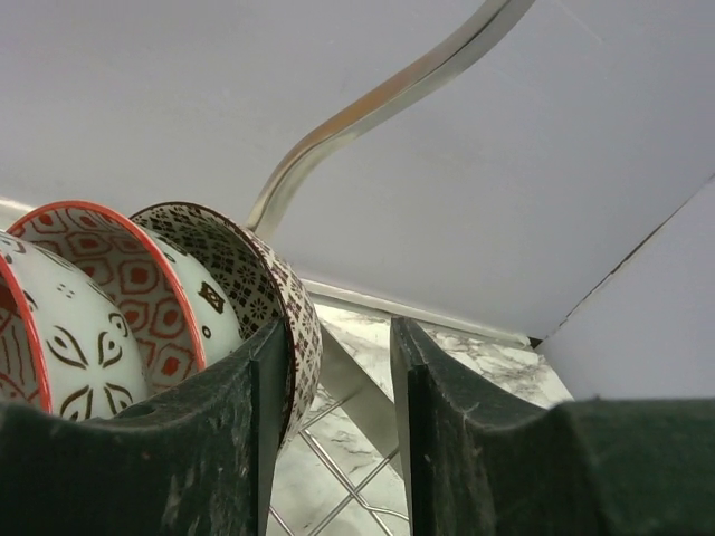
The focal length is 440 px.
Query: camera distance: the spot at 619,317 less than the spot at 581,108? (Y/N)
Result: N
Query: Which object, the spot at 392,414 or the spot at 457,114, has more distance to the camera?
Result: The spot at 457,114
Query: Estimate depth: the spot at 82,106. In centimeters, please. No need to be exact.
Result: 28 cm
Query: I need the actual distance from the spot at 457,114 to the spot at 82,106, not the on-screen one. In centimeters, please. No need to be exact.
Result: 27 cm
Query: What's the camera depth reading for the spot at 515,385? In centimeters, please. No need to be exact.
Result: 47 cm
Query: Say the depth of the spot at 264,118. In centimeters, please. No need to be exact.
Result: 32 cm
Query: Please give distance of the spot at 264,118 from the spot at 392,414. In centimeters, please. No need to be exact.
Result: 23 cm
